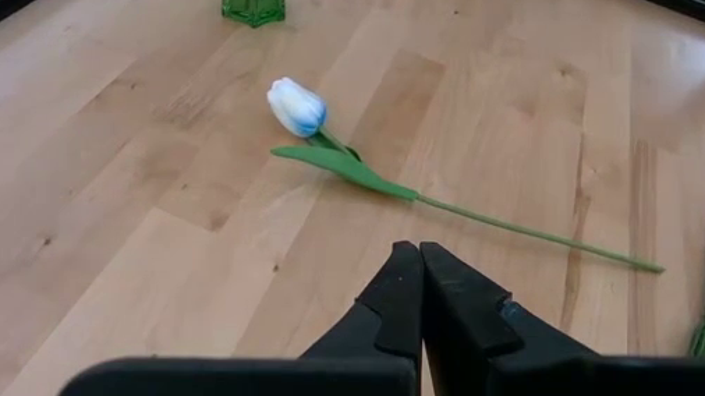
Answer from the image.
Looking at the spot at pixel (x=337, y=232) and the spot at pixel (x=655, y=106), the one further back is the spot at pixel (x=655, y=106).
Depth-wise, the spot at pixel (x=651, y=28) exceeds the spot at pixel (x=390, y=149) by 0.166 m.
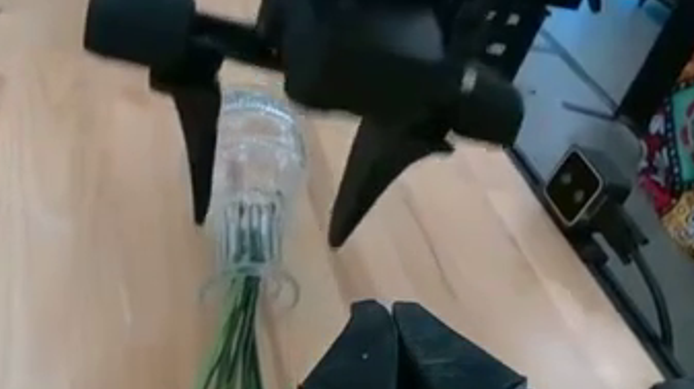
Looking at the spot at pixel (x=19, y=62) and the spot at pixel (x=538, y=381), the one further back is the spot at pixel (x=19, y=62).
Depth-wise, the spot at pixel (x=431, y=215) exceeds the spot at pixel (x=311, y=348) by 0.118 m.
